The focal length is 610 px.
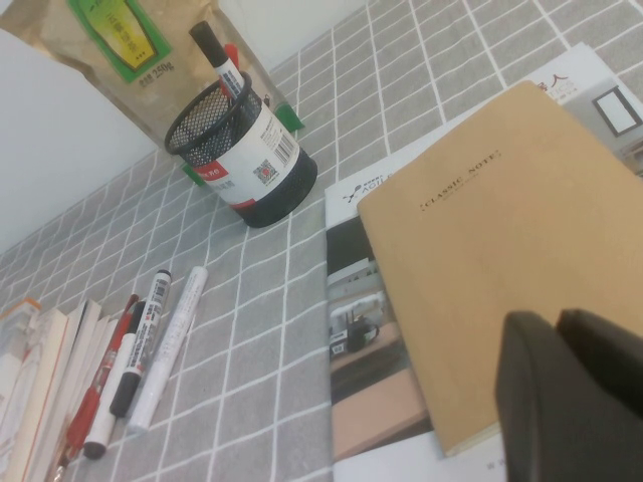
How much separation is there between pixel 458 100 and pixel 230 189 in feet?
0.645

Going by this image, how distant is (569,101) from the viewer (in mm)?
389

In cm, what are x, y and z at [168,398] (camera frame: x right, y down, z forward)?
(-10.9, 11.4, 46.0)

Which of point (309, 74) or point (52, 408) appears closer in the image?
point (52, 408)

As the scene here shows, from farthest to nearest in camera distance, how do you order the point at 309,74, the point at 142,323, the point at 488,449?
the point at 309,74 → the point at 142,323 → the point at 488,449

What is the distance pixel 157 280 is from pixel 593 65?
0.389 m

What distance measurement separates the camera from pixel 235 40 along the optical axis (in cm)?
54.9

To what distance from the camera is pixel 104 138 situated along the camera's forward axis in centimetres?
82.4

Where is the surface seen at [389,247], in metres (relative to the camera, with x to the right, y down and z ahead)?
(0.049, 0.000, 0.392)

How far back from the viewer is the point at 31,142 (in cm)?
81.2

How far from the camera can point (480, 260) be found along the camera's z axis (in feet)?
1.094

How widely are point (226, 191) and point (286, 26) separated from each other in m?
0.320

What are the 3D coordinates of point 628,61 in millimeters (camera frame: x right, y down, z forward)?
(200, -119, 389)

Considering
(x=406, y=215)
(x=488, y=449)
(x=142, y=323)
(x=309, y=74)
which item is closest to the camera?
(x=488, y=449)

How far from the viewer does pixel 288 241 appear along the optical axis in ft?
1.629

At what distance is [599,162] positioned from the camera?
0.322 metres

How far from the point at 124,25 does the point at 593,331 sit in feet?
1.582

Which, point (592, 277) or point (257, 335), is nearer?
point (592, 277)

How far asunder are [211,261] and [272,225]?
0.070 meters

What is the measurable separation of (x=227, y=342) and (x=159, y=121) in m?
0.225

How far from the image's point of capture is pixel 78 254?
29.91 inches

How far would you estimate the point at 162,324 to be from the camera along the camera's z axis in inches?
20.56

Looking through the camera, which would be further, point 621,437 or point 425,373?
point 425,373
